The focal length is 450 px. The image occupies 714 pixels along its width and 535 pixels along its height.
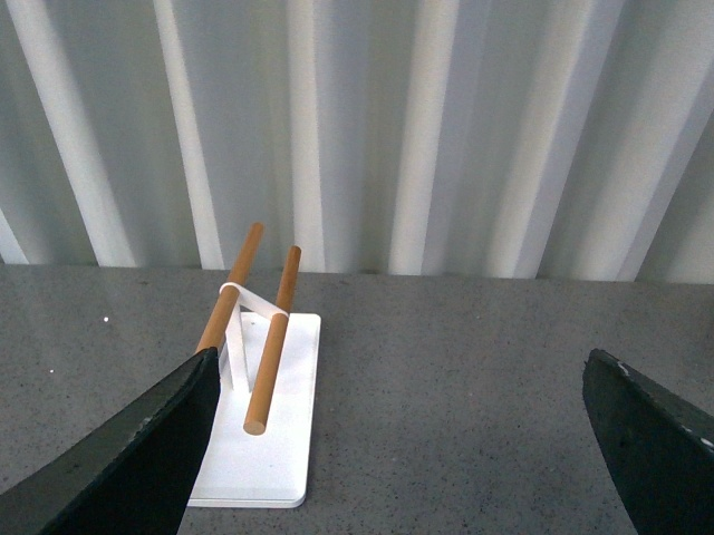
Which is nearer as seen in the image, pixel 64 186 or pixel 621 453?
pixel 621 453

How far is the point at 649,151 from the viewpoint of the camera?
1.853ft

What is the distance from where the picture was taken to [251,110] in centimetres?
57.9

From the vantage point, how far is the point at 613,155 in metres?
0.60

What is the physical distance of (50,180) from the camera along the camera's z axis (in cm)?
62.6

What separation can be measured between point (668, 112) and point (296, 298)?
1.716 feet

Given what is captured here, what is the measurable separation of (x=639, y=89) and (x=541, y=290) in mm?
287

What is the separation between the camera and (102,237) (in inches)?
25.03

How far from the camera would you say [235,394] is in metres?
0.46

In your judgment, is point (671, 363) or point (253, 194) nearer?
point (671, 363)

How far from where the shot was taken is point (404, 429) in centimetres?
43.2

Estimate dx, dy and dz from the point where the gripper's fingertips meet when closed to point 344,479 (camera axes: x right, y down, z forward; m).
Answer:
(-0.020, 0.158, 0.283)

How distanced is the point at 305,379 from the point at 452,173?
33.3 centimetres

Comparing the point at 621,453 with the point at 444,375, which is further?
the point at 444,375

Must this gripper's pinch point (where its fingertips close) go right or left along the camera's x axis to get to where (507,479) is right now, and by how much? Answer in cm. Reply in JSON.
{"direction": "right", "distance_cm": 12.4}

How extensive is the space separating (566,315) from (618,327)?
0.217ft

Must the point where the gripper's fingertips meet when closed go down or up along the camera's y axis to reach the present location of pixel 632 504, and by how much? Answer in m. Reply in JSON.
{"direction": "down", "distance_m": 0.023}

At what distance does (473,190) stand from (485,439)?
355 mm

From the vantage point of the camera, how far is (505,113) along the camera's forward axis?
57.6 cm

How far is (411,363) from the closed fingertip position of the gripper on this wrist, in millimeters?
421

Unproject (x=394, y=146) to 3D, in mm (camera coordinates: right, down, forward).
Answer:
(51, -170, 595)

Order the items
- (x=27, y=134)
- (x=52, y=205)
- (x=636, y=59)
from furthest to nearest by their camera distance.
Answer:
1. (x=52, y=205)
2. (x=27, y=134)
3. (x=636, y=59)

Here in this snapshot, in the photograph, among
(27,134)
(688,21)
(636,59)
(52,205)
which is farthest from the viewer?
(52,205)

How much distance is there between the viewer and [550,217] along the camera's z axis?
635 millimetres

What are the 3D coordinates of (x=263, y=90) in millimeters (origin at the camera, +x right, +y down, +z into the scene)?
(-119, -237, 572)

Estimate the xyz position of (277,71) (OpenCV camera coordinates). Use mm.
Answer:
(-99, -253, 554)

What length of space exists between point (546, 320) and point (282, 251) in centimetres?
40.4
